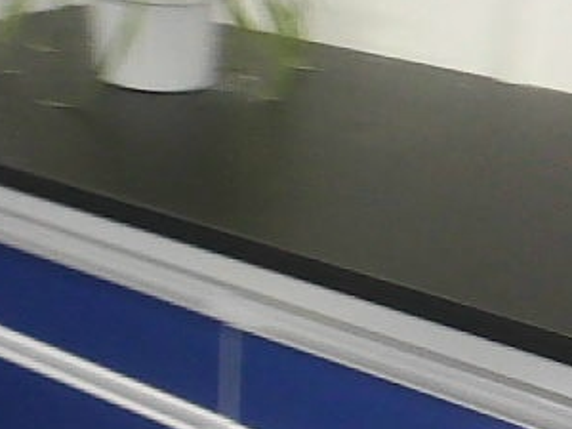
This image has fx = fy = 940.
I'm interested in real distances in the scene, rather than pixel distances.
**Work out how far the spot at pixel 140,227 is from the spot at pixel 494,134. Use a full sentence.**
Taking depth into account, the spot at pixel 140,227 and the spot at pixel 494,134 are 43.8 centimeters apart.

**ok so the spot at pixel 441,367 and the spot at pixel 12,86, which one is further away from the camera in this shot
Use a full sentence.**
Between the spot at pixel 441,367 and the spot at pixel 12,86, the one lying at greater depth is the spot at pixel 12,86.

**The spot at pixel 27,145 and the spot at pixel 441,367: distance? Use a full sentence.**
The spot at pixel 441,367 lies at a distance from the spot at pixel 27,145 of about 48.0 centimeters.

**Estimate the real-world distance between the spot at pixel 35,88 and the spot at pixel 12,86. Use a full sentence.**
Measured point to point, the spot at pixel 35,88 and the spot at pixel 12,86 are 2.7 centimeters apart.

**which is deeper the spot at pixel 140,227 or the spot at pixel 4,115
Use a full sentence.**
Of the spot at pixel 140,227 and the spot at pixel 4,115, the more distant from the viewpoint is the spot at pixel 4,115.

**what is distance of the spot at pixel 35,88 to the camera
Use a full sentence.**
The spot at pixel 35,88 sits 112.7 centimeters from the camera.

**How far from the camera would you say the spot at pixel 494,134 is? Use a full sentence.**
The spot at pixel 494,134 lies at roughly 107.5 centimeters from the camera.

